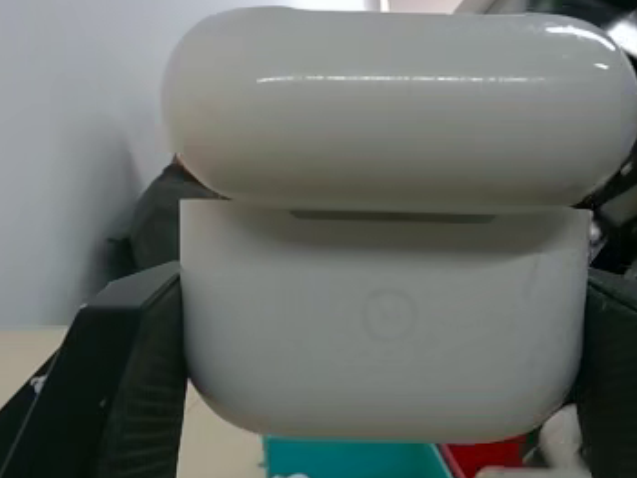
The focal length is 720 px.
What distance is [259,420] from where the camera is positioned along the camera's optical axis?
91mm

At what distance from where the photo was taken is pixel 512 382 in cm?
8.7

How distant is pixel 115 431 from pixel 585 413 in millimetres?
59

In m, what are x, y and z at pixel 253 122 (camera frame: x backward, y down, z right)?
(-0.076, -0.012, -0.007)

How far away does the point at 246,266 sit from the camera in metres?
0.088

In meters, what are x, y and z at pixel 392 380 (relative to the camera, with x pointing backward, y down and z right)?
(-0.088, 0.018, 0.009)

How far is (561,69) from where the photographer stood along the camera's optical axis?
7.5cm

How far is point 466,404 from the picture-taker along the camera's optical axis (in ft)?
0.287

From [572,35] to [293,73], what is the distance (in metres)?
0.031

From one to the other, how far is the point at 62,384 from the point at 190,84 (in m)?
0.034

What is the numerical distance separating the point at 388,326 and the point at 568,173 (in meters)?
0.028

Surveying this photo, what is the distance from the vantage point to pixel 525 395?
0.285ft

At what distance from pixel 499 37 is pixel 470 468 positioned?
0.324 metres

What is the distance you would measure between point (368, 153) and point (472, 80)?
1.3 centimetres

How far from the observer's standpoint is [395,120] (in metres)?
0.075

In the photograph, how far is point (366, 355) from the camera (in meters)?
0.088

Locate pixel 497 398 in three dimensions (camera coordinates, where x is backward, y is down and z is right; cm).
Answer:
(-8.7, 2.0, 2.2)

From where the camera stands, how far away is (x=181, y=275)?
0.093 metres
